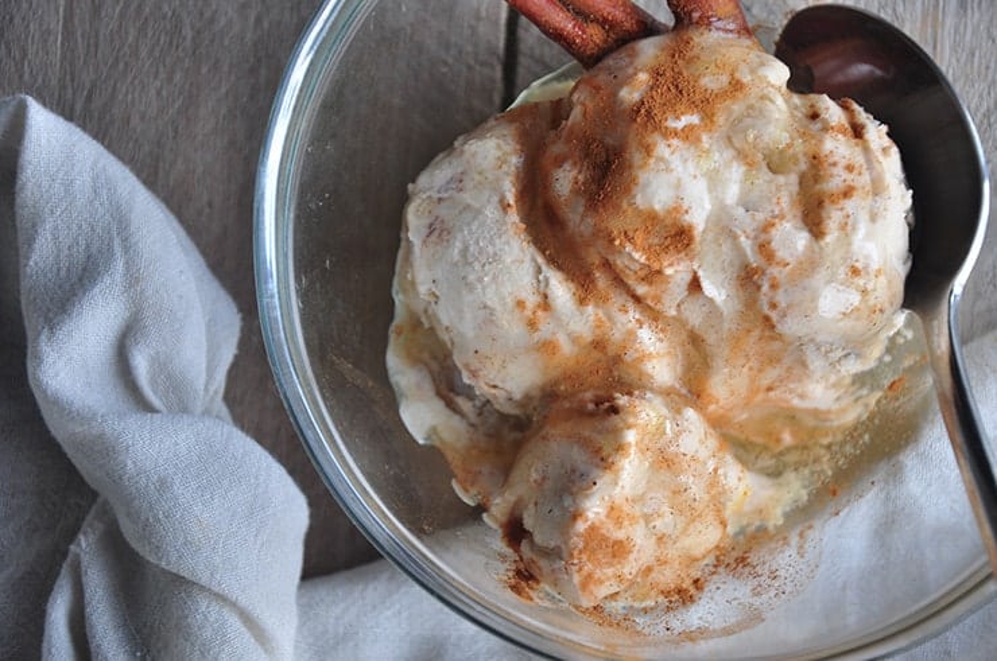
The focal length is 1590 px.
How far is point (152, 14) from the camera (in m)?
0.379
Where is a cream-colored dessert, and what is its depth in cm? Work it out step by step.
Pixel: (647, 306)
Edges: (501, 528), (784, 67)
Span in pixels = √((784 − 501)² + (528 − 67)²) = 541 px
Real span ≈ 11.2 cm
Distance = focal length × real span / span in pixels = 1590 × 11.2 / 541 = 32.9 cm
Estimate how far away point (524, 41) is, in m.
0.372
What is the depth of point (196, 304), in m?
0.373
